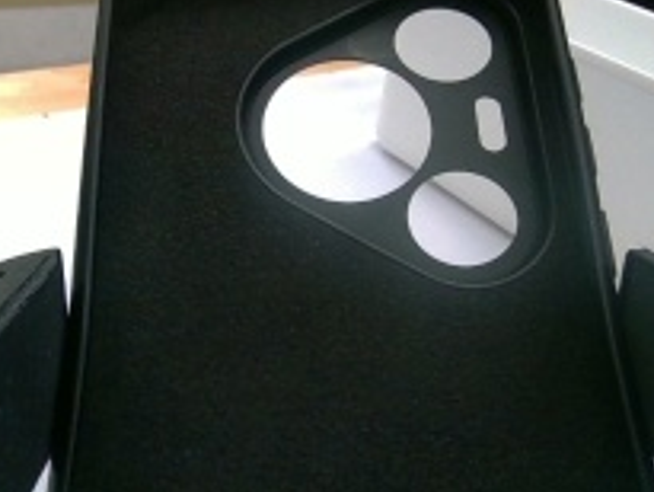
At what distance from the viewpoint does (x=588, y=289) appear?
91 millimetres

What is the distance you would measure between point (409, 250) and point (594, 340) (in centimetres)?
2.6

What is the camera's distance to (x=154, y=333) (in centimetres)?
8.8

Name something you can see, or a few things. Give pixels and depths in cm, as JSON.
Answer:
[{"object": "case", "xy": [342, 378], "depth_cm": 8.8}]

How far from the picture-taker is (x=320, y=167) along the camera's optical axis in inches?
14.18

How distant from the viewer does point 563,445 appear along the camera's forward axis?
0.084 m

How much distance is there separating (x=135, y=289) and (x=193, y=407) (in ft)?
0.060

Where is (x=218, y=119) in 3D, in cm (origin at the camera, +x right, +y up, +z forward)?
(-1.6, 1.9, 10.3)

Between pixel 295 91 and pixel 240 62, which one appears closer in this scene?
pixel 240 62

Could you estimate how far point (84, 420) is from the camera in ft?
0.268

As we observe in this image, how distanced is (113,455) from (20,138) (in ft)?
0.944

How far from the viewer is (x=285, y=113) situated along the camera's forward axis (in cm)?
40.7

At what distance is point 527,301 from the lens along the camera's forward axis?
91 millimetres

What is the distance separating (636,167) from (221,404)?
24.3cm

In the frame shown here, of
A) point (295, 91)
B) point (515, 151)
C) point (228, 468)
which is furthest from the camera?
point (295, 91)

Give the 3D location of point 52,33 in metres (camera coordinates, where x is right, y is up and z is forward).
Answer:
(-0.847, 0.654, 2.088)

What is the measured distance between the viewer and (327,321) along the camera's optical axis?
92 mm

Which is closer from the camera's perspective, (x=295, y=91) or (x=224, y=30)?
(x=224, y=30)
